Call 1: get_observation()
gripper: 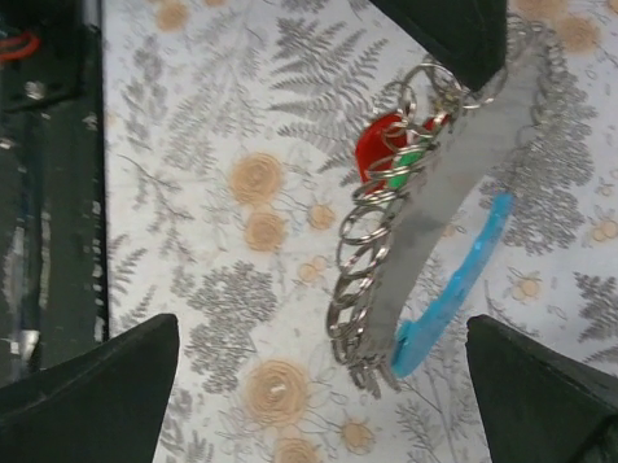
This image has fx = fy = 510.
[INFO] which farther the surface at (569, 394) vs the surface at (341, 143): The surface at (341, 143).
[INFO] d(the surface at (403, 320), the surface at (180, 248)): 0.16 m.
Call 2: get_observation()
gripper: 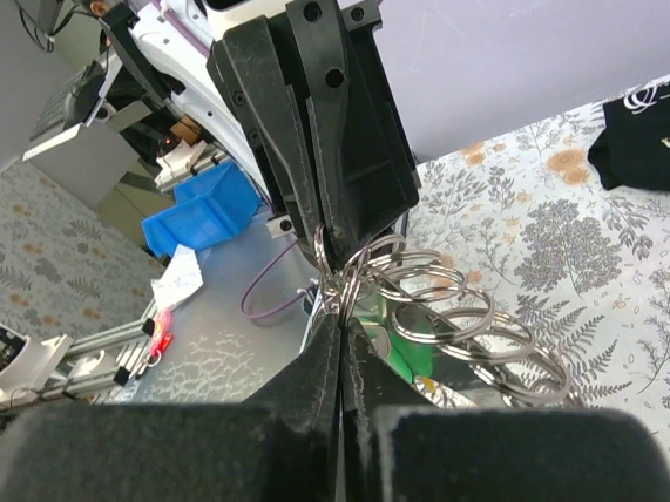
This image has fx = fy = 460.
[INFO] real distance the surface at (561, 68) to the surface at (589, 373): 0.50 m.
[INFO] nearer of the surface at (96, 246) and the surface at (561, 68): The surface at (561, 68).
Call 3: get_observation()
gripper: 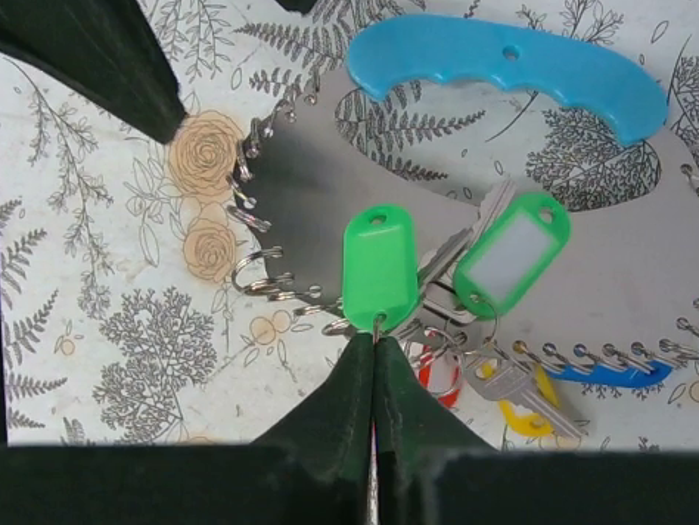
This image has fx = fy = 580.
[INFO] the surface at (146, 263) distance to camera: 0.27 m.
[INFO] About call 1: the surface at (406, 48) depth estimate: 0.37 m.
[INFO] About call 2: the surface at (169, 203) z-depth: 2.94 m.
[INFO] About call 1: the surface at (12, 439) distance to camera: 0.07 m.
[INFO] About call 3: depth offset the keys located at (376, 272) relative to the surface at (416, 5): -0.06 m.
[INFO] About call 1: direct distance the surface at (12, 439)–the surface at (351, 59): 0.35 m.
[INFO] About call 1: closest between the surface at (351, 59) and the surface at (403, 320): The surface at (403, 320).
